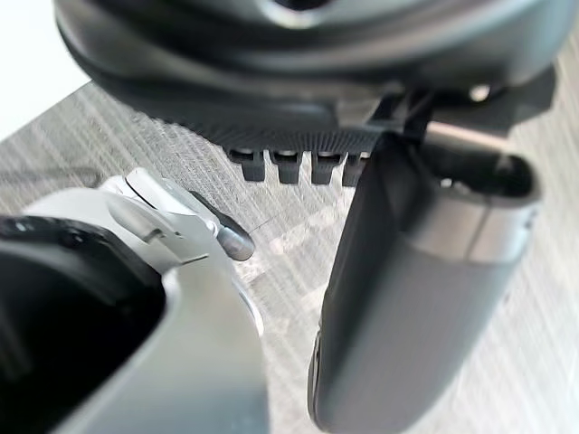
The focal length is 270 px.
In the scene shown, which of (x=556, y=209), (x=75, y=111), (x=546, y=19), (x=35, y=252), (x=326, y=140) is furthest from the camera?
(x=556, y=209)

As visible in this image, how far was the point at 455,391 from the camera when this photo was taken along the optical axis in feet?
2.57

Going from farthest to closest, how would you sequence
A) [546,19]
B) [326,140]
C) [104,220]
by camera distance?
[104,220]
[326,140]
[546,19]

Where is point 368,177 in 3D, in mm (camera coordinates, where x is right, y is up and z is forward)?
(13, 11, 54)

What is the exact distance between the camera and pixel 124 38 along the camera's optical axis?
0.04 meters

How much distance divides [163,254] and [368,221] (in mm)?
90

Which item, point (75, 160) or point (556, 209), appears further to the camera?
point (556, 209)

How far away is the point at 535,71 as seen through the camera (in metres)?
0.04

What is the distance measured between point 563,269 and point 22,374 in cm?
108.7

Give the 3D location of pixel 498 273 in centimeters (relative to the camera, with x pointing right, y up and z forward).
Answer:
(3.3, -0.7, 4.5)

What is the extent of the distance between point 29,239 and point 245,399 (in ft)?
0.27

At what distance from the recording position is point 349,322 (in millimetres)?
60

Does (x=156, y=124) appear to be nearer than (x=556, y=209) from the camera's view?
Yes

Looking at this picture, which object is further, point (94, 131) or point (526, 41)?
point (94, 131)

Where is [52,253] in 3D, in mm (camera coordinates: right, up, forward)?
(-78, -7, 85)

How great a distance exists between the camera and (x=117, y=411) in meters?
0.06

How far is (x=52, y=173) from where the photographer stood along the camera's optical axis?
566 mm

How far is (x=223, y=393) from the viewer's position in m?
0.07

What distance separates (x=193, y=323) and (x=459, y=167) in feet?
0.26

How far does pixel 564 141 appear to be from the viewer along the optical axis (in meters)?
0.71

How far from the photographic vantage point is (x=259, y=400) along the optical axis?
0.09 meters

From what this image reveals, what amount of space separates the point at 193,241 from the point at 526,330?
97.4 centimetres

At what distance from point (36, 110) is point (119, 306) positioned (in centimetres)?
66.6
